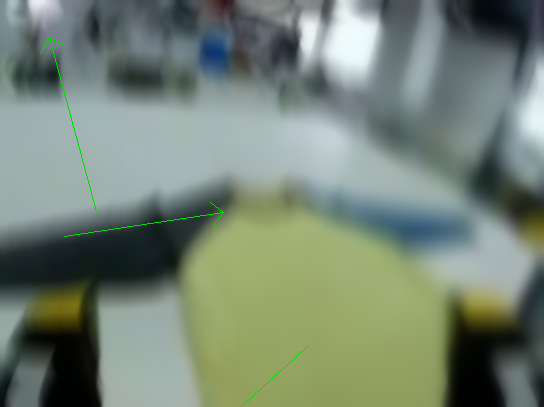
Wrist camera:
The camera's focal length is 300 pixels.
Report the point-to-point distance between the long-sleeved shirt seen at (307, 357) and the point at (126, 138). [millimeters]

578

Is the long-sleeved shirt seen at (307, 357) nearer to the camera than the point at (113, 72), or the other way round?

long-sleeved shirt seen at (307, 357)

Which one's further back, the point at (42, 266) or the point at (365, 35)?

point at (365, 35)

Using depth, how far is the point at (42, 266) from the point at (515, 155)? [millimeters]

1345

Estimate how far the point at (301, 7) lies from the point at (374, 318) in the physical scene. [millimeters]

8016

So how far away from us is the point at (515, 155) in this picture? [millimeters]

841

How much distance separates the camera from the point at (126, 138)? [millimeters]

598

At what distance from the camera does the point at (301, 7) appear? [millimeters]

6407

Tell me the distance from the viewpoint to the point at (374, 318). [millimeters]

312

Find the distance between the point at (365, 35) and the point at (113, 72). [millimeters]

5144

